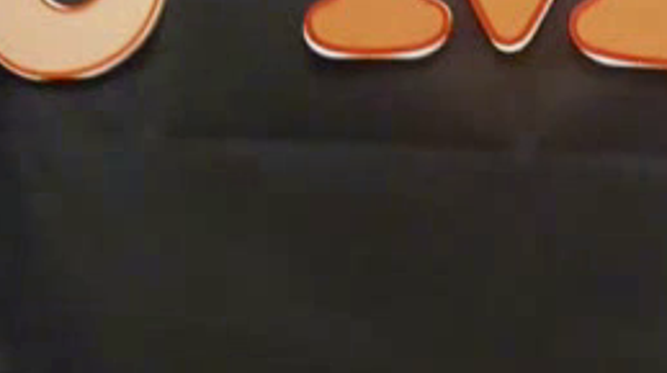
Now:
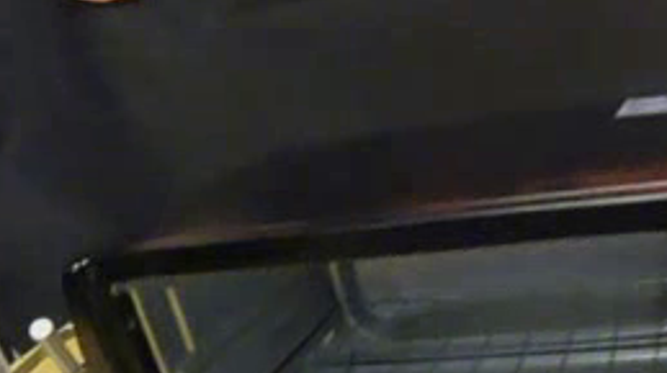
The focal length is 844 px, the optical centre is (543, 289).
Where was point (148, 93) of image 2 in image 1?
[59, 205]
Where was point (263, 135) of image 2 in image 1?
[182, 290]
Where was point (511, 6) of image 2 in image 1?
[522, 197]
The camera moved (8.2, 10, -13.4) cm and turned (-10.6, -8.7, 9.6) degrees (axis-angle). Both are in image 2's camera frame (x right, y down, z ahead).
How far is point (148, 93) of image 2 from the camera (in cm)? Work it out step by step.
In image 1: (59, 205)
Lens distortion: too large to triangulate
Depth by eye ≈ 82.1 cm
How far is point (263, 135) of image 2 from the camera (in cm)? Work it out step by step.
In image 1: (182, 290)
Lens distortion: too large to triangulate
Depth by eye ≈ 81.8 cm
